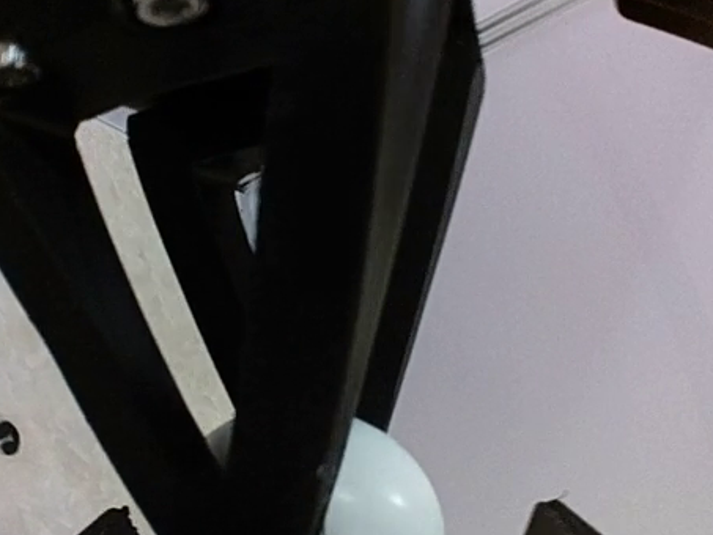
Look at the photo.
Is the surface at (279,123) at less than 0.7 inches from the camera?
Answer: no
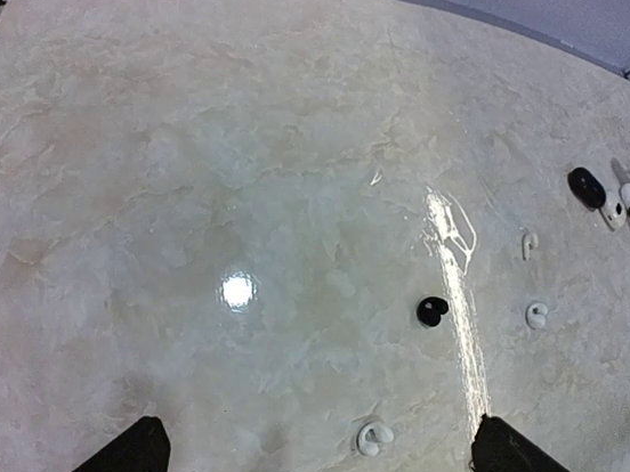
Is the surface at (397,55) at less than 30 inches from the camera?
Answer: yes
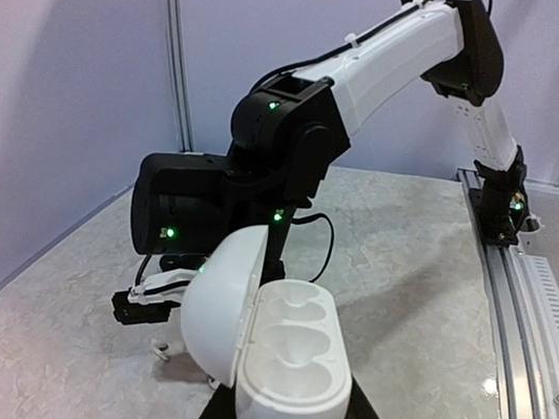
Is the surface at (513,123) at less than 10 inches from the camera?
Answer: no
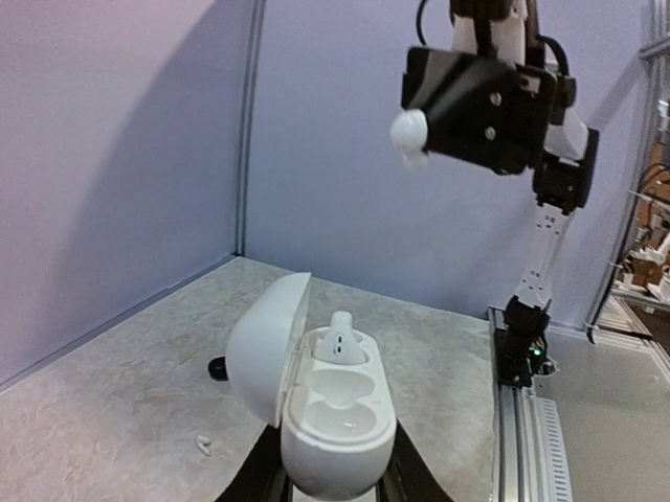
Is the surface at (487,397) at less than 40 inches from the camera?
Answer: yes
